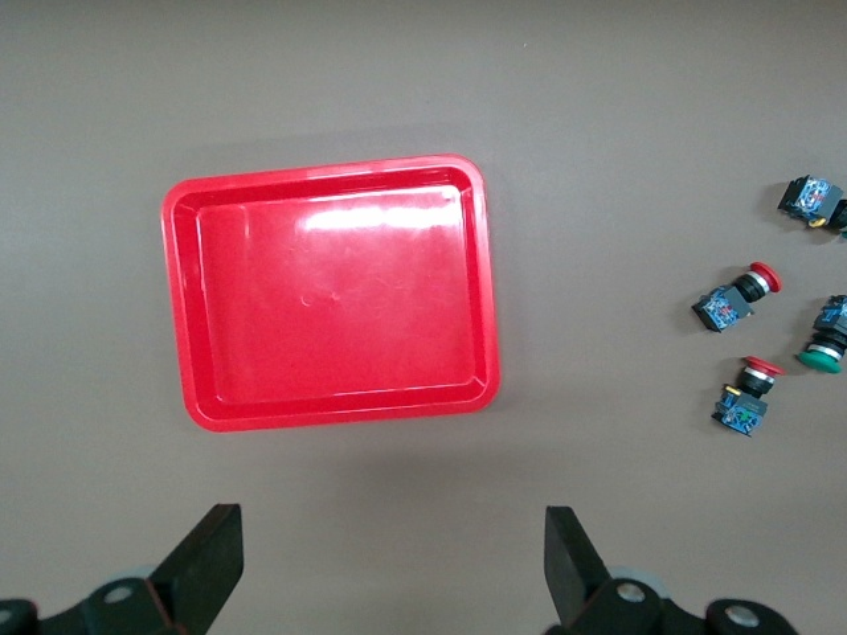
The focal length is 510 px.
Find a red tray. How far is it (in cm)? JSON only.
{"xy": [332, 295], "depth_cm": 54.9}
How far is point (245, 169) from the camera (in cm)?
54.1
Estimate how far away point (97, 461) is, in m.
0.57
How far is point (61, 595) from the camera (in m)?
0.59
